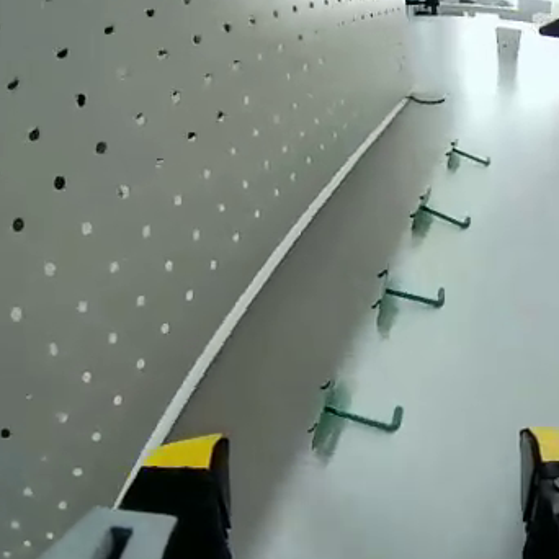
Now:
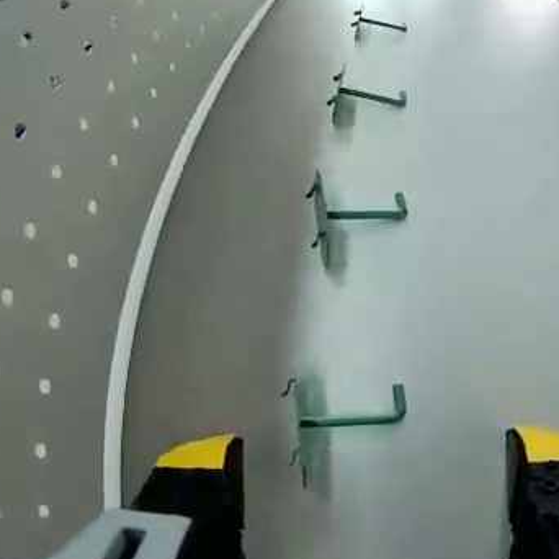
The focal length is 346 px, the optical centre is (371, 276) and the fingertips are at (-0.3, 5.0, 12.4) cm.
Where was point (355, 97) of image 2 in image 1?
[431, 214]
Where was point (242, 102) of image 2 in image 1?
[348, 201]
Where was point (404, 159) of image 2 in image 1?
[457, 266]
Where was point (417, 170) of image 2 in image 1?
[464, 275]
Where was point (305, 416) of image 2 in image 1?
[330, 405]
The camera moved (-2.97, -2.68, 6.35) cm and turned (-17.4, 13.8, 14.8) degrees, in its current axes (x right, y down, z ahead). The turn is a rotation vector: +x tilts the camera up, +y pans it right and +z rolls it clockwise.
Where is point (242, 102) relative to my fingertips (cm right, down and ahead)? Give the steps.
Same point in image 1: (348, 201)
Lens distortion: too large to triangulate
Depth by eye ≈ 20.1 cm
Right of the camera ≈ -8.7 cm
Down from the camera ≈ -11.8 cm
Offset = (right, down, depth) - fingertips = (-8.7, -11.8, 20.1) - (-0.3, 5.0, 12.4) = (-8.4, -16.8, 7.7) cm
Is that point where the fingertips would close? no
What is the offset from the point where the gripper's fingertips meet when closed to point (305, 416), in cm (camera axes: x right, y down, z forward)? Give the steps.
Same point in image 1: (330, 405)
Lens distortion: significant, but it mostly cancels in the depth
With the camera's turn undone = (330, 405) rotated by (17.4, -13.8, -14.8) degrees = (269, 315)
Parallax in y = 315 - 416 = -101 px
Pixels from centre = 315 - 276 = 39 px
Depth = (focal length × move down - pixels from centre × move ahead) / parallax = (346 × (-2.68) - 39 × 6.35) / (-101) = (-927.28 - 247.65) / (-101) = -1174.93 / (-101) = 11.6 cm
Right of the camera ≈ -2.4 cm
Down from the camera ≈ 5.1 cm
Offset = (right, down, depth) - fingertips = (-2.4, 5.1, 11.6) - (-0.3, 5.0, 12.4) = (-2.1, 0.1, -0.8) cm
Is that point where the fingertips would close? maybe
